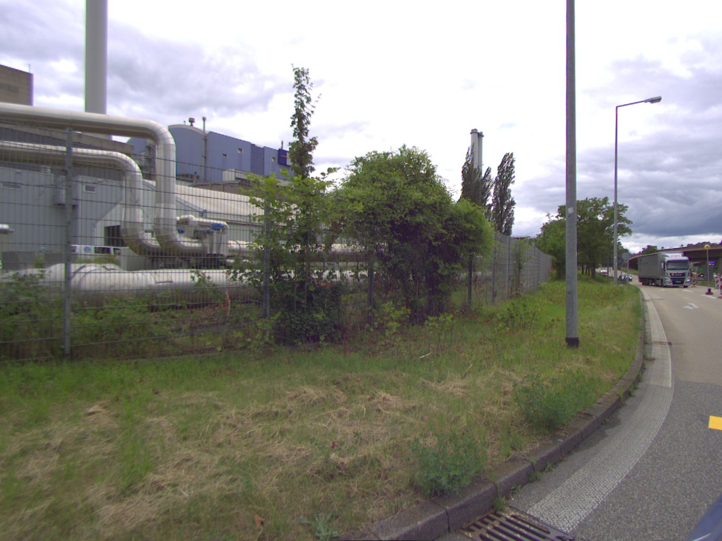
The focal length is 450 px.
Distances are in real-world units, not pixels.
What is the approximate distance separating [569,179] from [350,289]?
13.7ft

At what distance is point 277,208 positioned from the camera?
662 cm

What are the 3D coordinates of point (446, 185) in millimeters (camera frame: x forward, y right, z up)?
(10486, 2017, 1922)

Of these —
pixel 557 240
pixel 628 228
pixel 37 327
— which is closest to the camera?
pixel 37 327

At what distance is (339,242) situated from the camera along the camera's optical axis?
26.4ft

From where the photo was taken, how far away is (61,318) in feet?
17.0

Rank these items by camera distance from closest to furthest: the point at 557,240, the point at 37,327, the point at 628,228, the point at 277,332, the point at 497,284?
the point at 37,327 < the point at 277,332 < the point at 497,284 < the point at 557,240 < the point at 628,228

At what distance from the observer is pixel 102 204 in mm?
5375

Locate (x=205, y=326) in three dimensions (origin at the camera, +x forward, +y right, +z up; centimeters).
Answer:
(627, -212, -73)

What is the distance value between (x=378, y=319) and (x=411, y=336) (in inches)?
44.8

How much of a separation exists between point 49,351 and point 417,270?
698 cm

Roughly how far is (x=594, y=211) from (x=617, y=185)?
31008 mm

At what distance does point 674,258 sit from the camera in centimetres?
4788

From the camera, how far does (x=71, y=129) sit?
4978mm

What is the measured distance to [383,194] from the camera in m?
8.73

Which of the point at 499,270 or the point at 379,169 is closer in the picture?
the point at 379,169

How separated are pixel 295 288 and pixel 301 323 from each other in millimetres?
536

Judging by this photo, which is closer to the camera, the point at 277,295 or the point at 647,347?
the point at 277,295

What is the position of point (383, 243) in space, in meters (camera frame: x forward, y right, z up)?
(9.00, 0.46, 0.53)

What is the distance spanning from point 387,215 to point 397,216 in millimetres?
190

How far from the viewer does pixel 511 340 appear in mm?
7822

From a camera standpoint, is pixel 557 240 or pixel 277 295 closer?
pixel 277 295

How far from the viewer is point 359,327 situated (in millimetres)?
8466
